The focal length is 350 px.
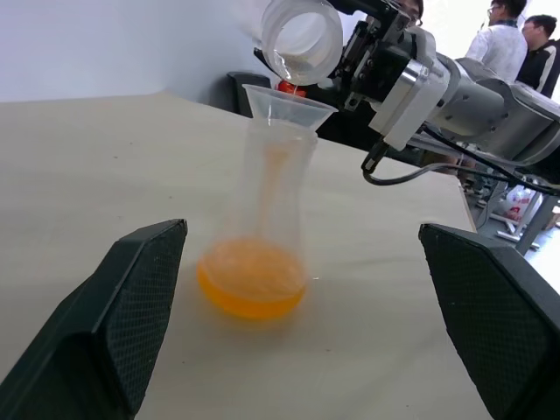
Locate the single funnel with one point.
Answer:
(289, 99)

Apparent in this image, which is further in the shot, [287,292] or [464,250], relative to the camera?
[287,292]

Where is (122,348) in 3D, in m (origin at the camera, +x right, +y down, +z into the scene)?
(-0.028, 0.025, 0.063)

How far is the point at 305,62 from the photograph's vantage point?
232 mm

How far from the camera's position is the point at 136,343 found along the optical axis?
0.220 ft

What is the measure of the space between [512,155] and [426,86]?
0.470ft

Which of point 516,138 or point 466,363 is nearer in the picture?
point 466,363

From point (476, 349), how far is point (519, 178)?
328 mm

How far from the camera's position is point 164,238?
0.085 m

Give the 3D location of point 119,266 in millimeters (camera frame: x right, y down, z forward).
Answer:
(-31, 11, 68)

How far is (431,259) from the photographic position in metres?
0.095

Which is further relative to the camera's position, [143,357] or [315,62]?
[315,62]

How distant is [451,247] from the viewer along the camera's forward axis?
0.085m

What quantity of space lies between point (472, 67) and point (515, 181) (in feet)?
0.386

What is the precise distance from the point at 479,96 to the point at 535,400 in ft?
0.882

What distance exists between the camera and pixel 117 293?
2.44 inches

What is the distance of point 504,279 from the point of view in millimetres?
66

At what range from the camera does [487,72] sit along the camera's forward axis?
0.291 meters
